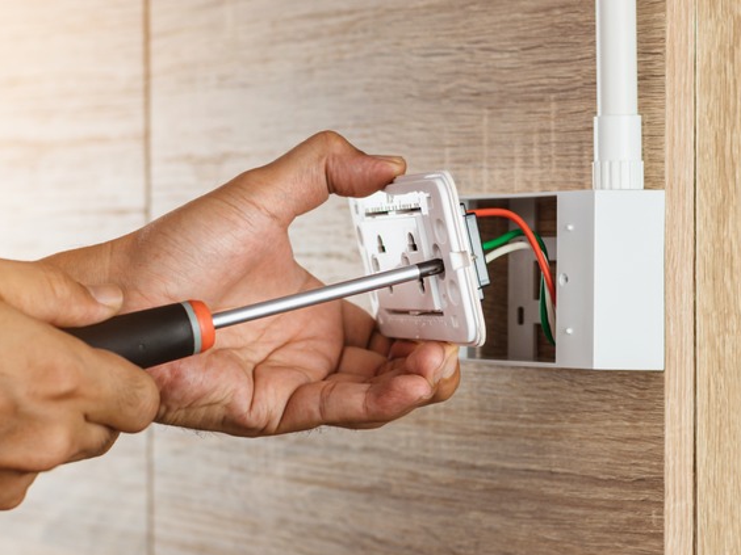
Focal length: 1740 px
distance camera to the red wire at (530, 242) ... 0.800 meters
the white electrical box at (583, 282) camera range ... 0.771 meters
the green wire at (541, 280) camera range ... 0.810 meters
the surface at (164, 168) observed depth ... 1.019 meters
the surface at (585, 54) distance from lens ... 0.798 meters
